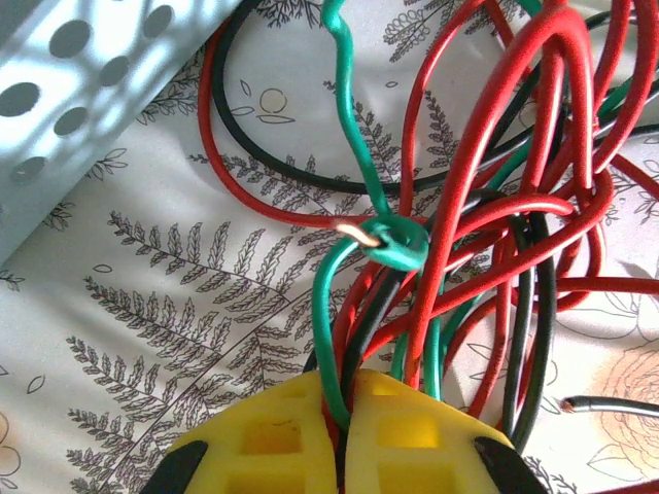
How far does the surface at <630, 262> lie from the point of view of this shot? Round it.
11 cm
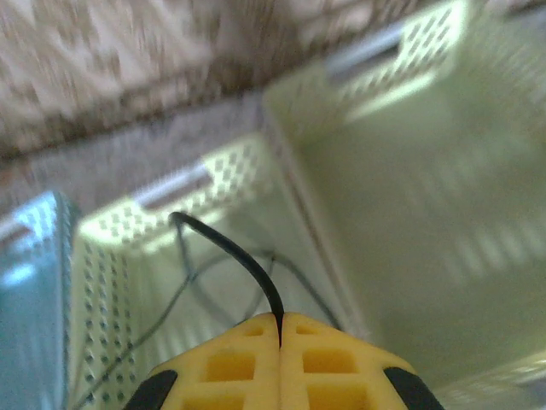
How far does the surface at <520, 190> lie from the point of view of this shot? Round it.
28 cm
